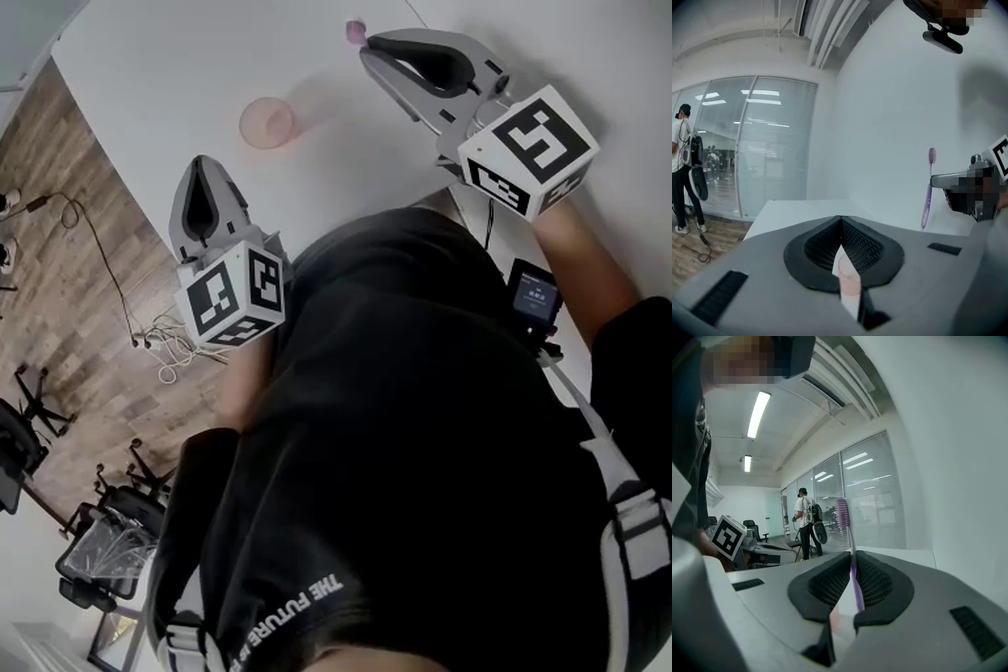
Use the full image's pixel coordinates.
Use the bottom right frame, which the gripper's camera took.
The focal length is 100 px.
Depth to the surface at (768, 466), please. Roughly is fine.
around 4.2 meters
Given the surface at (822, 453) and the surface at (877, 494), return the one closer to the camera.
the surface at (877, 494)
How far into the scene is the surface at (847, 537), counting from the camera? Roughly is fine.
around 2.0 meters
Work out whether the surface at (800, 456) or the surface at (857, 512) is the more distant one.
the surface at (800, 456)
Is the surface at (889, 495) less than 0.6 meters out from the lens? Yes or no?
no
